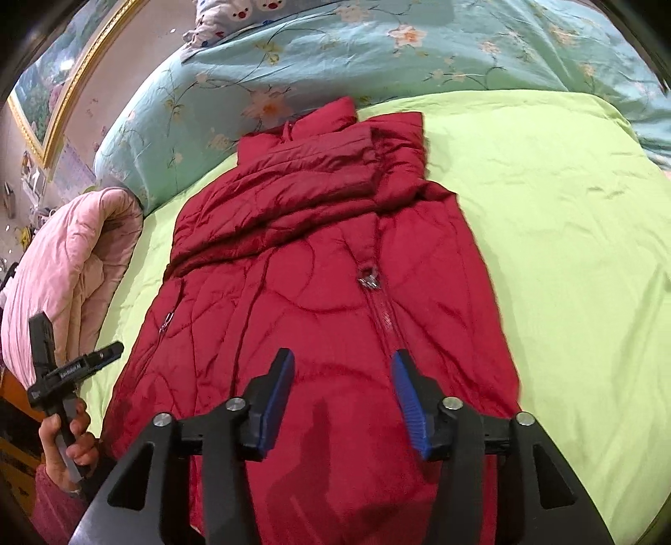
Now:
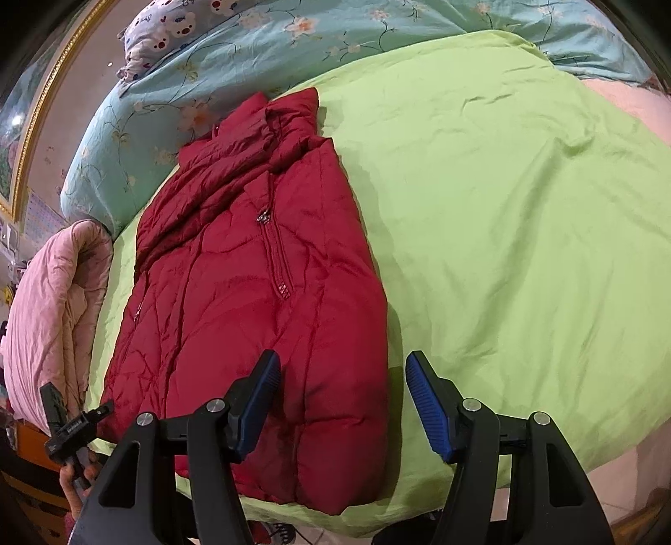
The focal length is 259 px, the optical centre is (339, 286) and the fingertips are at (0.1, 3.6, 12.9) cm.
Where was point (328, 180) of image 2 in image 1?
[471, 267]
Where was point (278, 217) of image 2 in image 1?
[392, 289]
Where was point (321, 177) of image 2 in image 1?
[459, 257]
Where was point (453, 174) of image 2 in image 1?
[585, 292]
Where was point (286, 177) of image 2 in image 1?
[398, 229]
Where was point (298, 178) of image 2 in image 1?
[422, 243]
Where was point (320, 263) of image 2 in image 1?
[465, 393]
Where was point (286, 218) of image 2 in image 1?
[408, 298]
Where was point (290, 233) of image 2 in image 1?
[418, 327]
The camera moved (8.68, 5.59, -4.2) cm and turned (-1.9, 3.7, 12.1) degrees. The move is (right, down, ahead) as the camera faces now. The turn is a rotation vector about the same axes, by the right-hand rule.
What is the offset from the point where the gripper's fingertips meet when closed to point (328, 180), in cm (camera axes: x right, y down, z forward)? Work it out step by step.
Match in image 1: (471, 267)
Lens distortion: too large to triangulate
Depth by eye ≈ 21.8 cm
Right of the camera ≈ -1.0 cm
Down from the camera ≈ -9.6 cm
From the fingertips = (right, down, depth) - fingertips = (-1.0, -9.6, 21.8) - (0.1, 3.6, 12.9) = (-1.1, -13.2, 8.9) cm
Between the fingers? no
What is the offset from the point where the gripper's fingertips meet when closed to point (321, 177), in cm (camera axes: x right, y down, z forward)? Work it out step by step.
Match in image 1: (459, 257)
Lens distortion: too large to triangulate
Depth by eye ≈ 22.7 cm
Right of the camera ≈ -1.7 cm
Down from the camera ≈ -10.3 cm
From the fingertips = (right, down, depth) - fingertips = (-1.7, -10.3, 22.7) - (0.1, 3.6, 12.9) = (-1.8, -13.9, 9.8) cm
Between the fingers? no
